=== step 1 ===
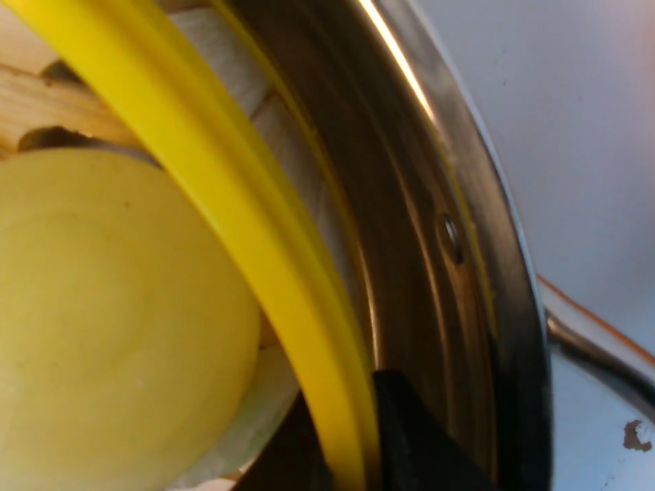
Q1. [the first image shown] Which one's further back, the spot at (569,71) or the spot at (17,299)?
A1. spot at (569,71)

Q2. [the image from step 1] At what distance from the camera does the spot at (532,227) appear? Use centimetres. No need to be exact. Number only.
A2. 17

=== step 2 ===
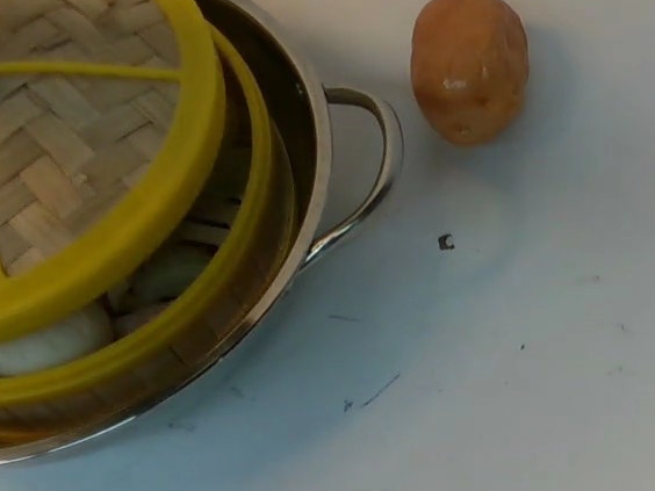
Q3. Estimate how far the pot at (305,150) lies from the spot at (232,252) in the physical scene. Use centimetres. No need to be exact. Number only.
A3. 7

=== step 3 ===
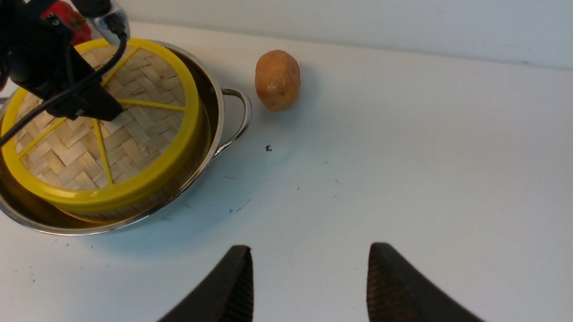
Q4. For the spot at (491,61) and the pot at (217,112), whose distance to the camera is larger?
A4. spot at (491,61)

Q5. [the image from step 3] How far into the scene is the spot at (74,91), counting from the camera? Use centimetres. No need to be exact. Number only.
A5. 37

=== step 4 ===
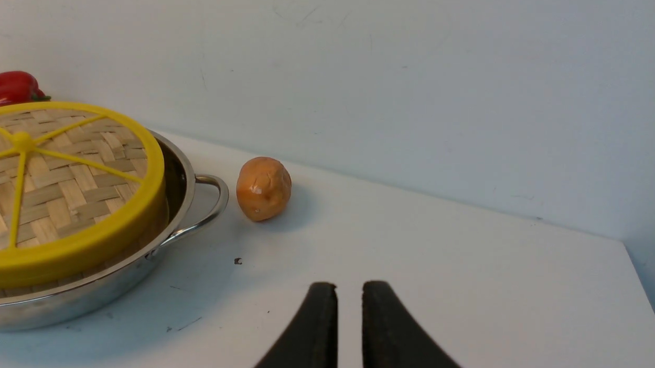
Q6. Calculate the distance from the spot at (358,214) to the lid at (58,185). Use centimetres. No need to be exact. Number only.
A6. 32

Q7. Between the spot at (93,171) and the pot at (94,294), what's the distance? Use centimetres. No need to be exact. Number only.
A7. 11

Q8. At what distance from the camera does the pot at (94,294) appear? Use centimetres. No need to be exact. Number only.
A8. 39

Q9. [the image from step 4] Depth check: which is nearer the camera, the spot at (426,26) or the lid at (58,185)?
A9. lid at (58,185)

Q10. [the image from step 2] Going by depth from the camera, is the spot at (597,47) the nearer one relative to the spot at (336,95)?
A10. Nope

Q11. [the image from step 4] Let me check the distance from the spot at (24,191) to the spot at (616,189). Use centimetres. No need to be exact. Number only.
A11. 62

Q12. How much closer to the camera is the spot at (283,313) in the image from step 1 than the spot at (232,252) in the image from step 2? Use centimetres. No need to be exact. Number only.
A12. 39

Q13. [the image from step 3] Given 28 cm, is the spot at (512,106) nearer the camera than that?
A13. Nope

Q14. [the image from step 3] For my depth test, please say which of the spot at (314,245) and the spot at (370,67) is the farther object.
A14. spot at (370,67)

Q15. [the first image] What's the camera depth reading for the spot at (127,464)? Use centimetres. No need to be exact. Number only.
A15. 9

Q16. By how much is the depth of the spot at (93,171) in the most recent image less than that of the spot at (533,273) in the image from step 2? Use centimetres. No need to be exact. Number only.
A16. 9

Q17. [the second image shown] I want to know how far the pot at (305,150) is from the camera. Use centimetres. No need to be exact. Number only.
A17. 51

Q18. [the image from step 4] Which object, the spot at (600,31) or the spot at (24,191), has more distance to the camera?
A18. spot at (600,31)

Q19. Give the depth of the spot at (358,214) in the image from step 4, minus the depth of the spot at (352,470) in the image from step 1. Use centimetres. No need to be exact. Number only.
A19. 50

